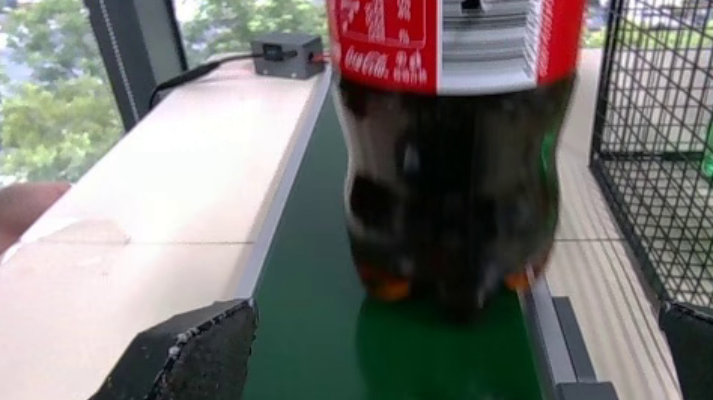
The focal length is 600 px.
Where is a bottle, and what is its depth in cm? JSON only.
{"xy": [456, 9], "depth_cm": 12.6}
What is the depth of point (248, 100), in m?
0.53
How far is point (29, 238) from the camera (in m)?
0.36
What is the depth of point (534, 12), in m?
0.13
